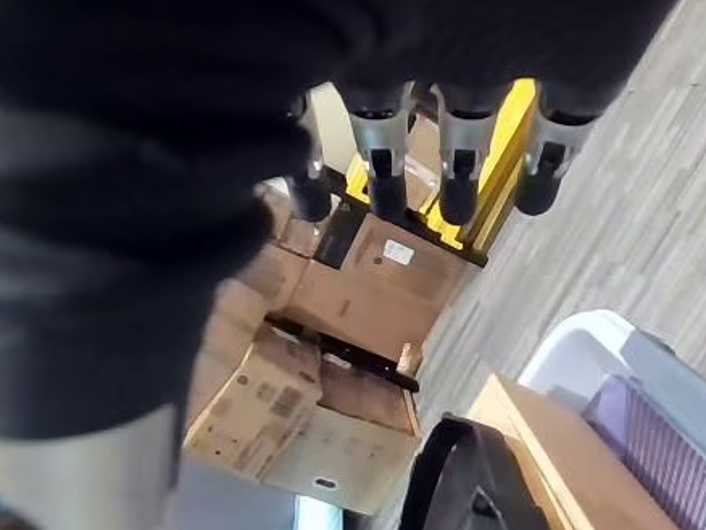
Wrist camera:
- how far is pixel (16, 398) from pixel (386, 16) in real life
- 80 mm
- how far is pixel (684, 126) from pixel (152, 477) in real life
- 1143 mm
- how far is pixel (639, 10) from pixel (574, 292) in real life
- 1071 mm
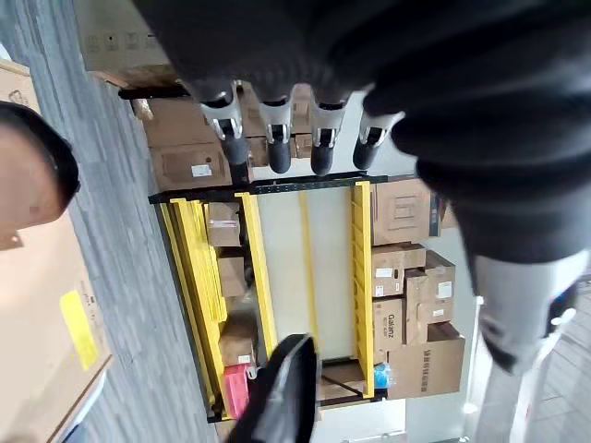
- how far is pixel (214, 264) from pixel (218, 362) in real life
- 669 mm
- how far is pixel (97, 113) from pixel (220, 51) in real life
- 1424 mm
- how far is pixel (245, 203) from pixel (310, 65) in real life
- 1500 mm
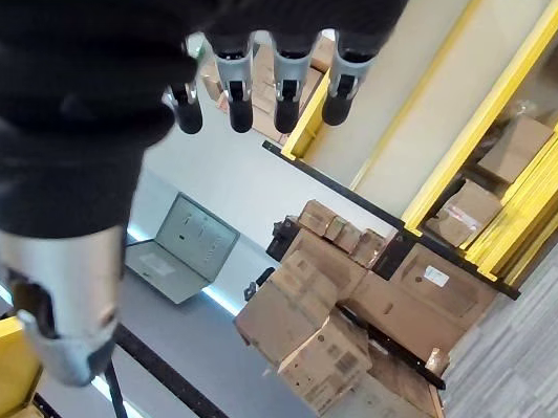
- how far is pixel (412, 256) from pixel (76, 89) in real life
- 1634 mm
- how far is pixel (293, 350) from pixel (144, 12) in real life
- 1477 mm
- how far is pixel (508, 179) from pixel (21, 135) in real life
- 1641 mm
